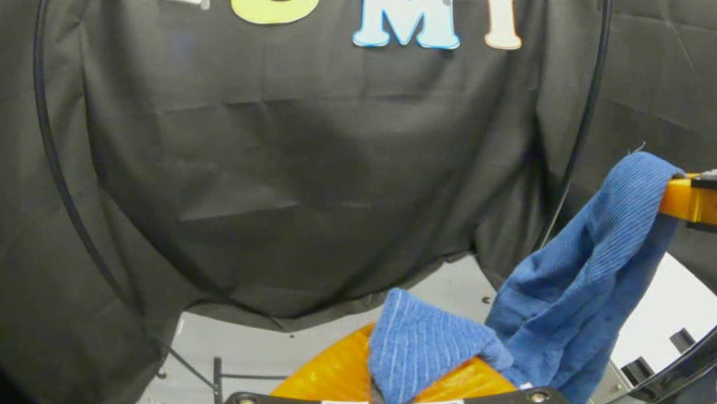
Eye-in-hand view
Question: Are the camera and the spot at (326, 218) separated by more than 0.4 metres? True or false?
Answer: true

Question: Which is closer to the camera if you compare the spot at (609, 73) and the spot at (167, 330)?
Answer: the spot at (609, 73)

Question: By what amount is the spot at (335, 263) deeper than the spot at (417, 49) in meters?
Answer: 0.290 metres

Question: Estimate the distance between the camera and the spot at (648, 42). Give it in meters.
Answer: 0.634 metres

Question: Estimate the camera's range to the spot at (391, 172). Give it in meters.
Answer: 0.894 metres

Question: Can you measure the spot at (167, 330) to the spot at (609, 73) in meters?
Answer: 1.900 metres

